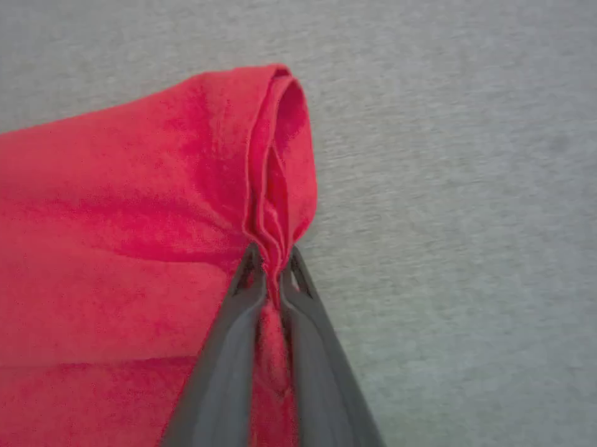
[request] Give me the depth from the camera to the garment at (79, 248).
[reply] Roughly 4.1 inches
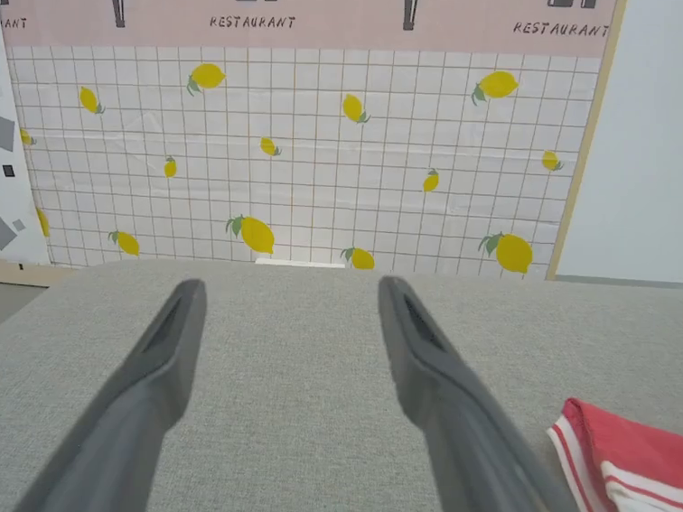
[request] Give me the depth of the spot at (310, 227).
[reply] Roughly 41.3 inches
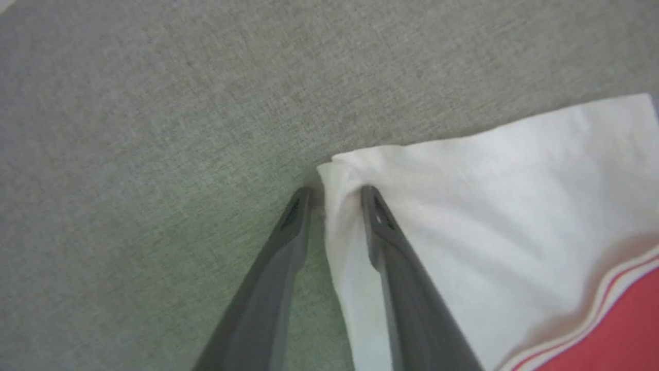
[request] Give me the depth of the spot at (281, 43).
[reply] Roughly 3.0 inches
